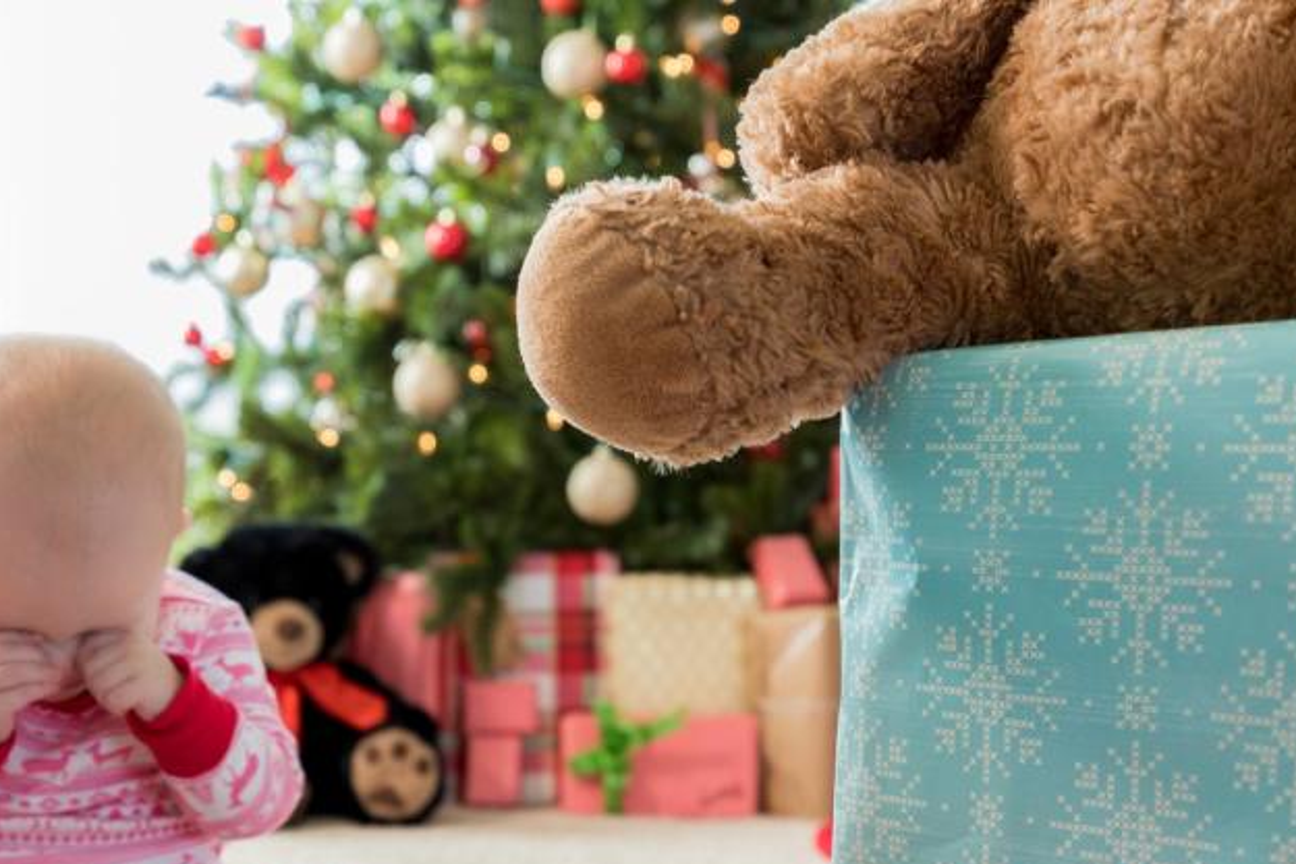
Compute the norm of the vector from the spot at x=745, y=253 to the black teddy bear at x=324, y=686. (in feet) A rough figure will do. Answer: 4
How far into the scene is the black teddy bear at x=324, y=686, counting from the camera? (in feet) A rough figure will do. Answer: 8
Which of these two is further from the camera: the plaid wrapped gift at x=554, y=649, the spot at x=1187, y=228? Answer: plaid wrapped gift at x=554, y=649
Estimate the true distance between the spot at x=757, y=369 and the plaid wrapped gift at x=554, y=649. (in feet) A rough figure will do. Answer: 4
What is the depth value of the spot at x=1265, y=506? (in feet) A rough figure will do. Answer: 4
